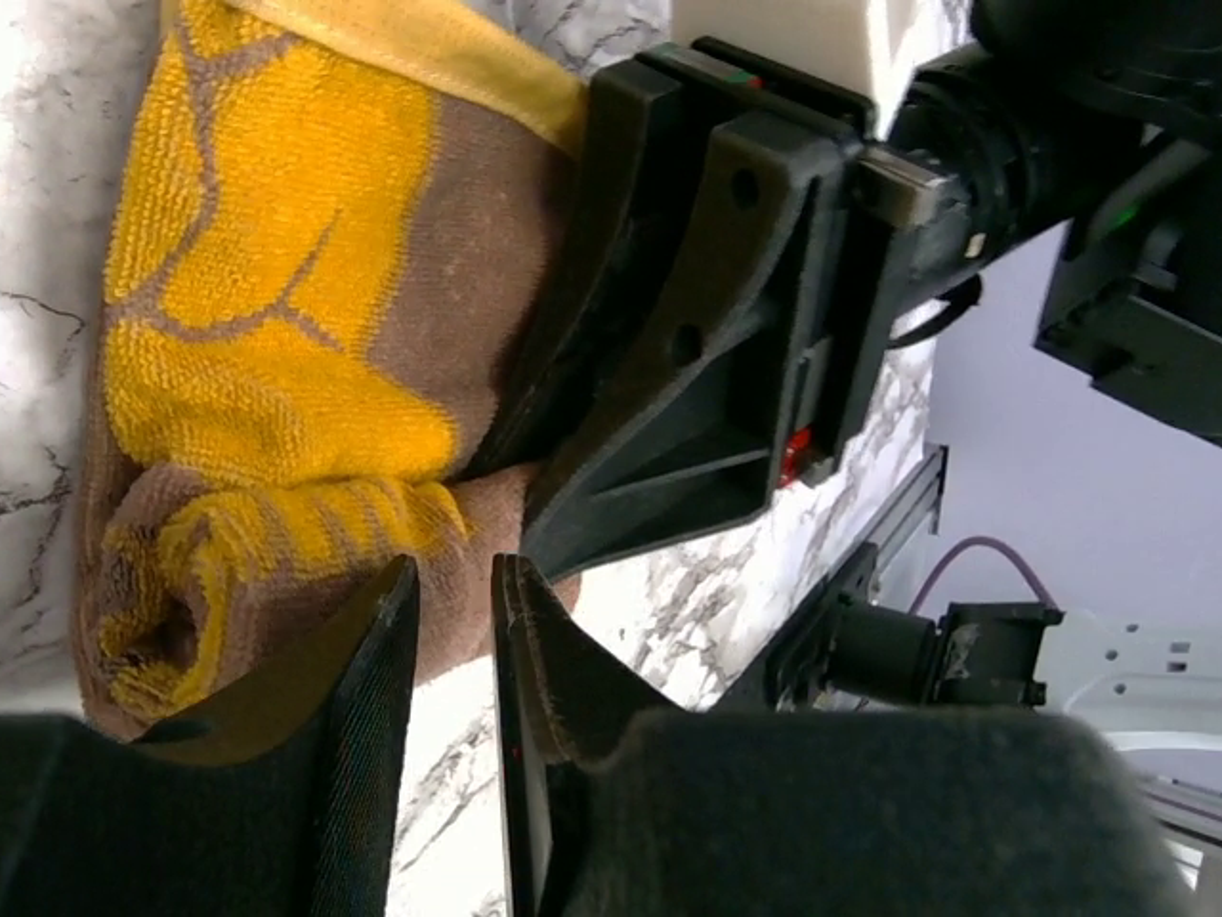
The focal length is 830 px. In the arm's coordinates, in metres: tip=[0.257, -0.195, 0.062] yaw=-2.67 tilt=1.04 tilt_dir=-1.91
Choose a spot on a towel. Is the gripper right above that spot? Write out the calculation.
Towel: at (348, 176)
Going straight down, the gripper lands at: (266, 515)
Error right in the picture ~ 0.012 m
Error up in the picture ~ 0.071 m
Picture right, in the arm's axes = (cos(yaw), sin(yaw)) = (cos(-2.67), sin(-2.67)) = (-0.891, -0.454)
Picture up, in the arm's axes = (-sin(yaw), cos(yaw)) = (0.454, -0.891)
Move = error right * picture right + error up * picture up = 0.012 * (-0.891, -0.454) + 0.071 * (0.454, -0.891) = (0.022, -0.069) m
Target = tip + move = (0.257, -0.195) + (0.022, -0.069) = (0.279, -0.264) m
Distance to move = sqrt(0.022**2 + (-0.069)**2) = 0.072 m
Lined up (within 0.02 m)? 0.072 >= 0.02, so no
